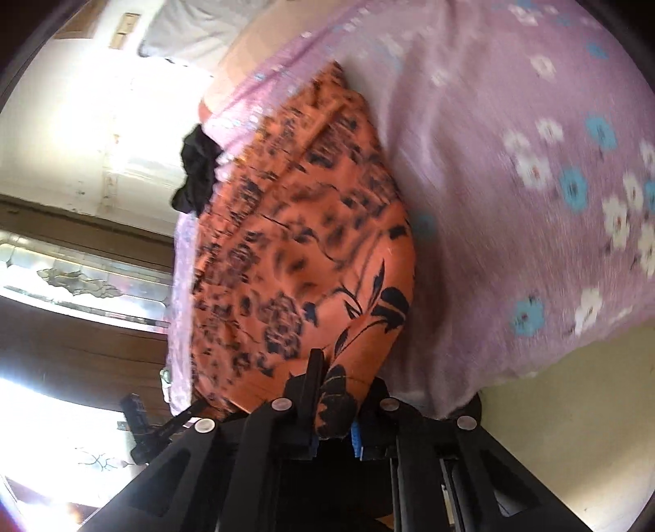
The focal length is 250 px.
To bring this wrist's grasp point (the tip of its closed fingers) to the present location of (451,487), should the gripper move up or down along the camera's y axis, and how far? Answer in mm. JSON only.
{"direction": "down", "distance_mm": 22}

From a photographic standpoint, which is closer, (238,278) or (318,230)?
(318,230)

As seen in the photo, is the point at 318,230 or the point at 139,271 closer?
the point at 318,230

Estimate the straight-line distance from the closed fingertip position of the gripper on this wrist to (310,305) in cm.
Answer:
8.2

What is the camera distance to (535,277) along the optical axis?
0.099 m

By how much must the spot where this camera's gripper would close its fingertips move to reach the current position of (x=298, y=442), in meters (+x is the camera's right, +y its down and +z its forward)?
(-0.011, 0.011, -0.062)

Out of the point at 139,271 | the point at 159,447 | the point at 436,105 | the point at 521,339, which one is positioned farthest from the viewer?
the point at 139,271

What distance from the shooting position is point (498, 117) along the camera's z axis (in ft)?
0.368

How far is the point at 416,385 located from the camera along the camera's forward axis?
0.137 m

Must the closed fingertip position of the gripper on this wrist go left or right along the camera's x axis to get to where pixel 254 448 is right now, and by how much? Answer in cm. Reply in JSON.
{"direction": "left", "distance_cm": 2.2}

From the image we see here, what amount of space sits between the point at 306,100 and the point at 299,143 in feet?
0.279

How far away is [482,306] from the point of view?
119mm

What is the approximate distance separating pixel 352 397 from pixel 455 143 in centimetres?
16.6

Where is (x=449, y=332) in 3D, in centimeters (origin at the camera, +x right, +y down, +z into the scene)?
(6.5, 2.5, 12.8)

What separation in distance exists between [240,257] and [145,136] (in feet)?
3.324

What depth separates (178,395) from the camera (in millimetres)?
540

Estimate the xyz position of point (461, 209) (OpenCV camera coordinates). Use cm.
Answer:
(7.7, -4.7, 13.1)

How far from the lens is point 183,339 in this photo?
21.74 inches

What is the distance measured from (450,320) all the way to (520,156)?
110mm

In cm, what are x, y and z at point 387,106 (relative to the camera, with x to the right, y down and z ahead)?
(5.4, -17.4, 19.1)

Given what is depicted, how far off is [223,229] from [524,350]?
0.454 meters

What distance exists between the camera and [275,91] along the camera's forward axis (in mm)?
465

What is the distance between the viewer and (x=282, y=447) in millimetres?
67

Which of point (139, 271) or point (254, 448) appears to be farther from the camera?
point (139, 271)

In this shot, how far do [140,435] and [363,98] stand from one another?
0.520 metres

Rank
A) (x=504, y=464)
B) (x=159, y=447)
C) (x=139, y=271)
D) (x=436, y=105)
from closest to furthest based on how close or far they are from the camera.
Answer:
(x=504, y=464)
(x=436, y=105)
(x=159, y=447)
(x=139, y=271)

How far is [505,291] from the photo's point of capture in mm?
110
